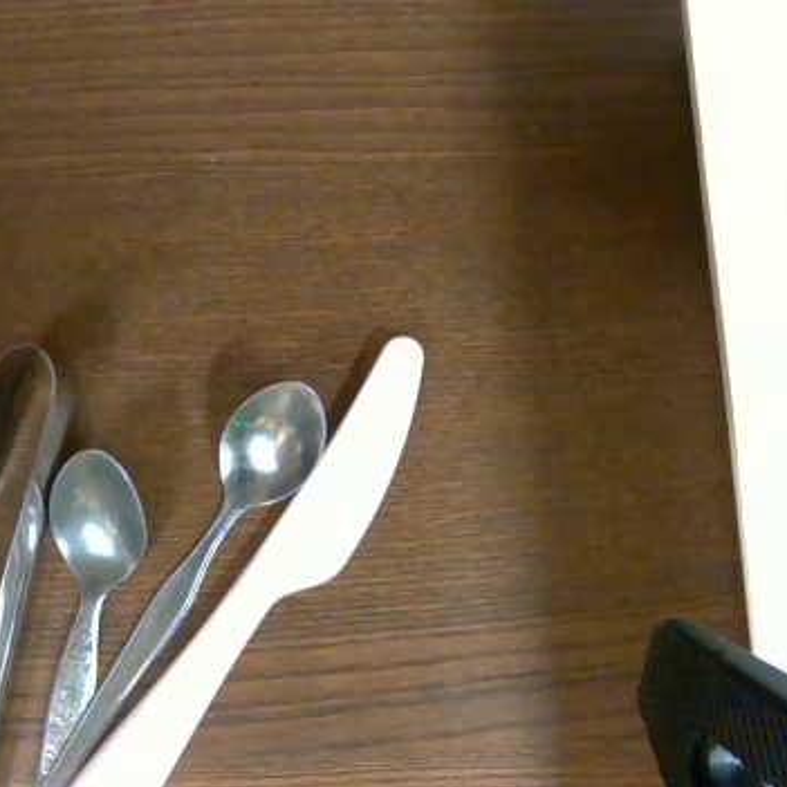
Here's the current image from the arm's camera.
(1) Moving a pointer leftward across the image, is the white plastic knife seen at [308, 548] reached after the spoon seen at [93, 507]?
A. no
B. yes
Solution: A.
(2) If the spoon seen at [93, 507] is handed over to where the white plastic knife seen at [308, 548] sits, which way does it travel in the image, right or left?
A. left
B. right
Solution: B.
